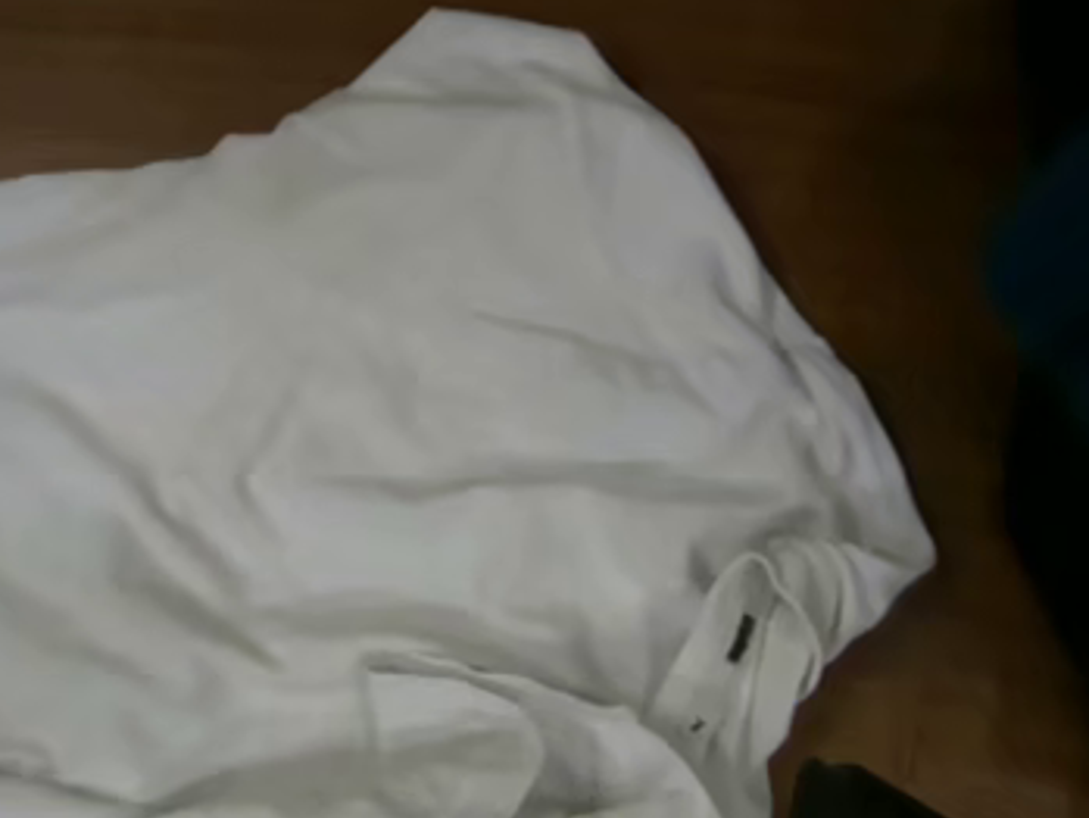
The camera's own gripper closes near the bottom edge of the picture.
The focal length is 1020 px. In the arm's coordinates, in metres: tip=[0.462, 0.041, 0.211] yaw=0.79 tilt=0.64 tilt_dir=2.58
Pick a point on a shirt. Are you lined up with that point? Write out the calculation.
Shirt: pixel (201, 469)
Spot straight below the gripper: (529, 685)
Gap right in the image ≈ -0.110 m
Gap up in the image ≈ 0.070 m
Image right, in the arm's axes = (cos(yaw), sin(yaw)) = (cos(0.79), sin(0.79)) = (0.704, 0.710)
Image up, in the arm's axes = (-sin(yaw), cos(yaw)) = (-0.710, 0.704)
Move = gap right · image right + gap up · image up = -0.110 · (0.704, 0.710) + 0.070 · (-0.710, 0.704) = (-0.127, -0.029) m
Goal = tip + move = (0.462, 0.041) + (-0.127, -0.029) = (0.335, 0.012) m
Length of the move = √((-0.127)² + (-0.029)²) = 0.130 m
Lined up (within 0.02 m)? 0.130 ≥ 0.02, so no
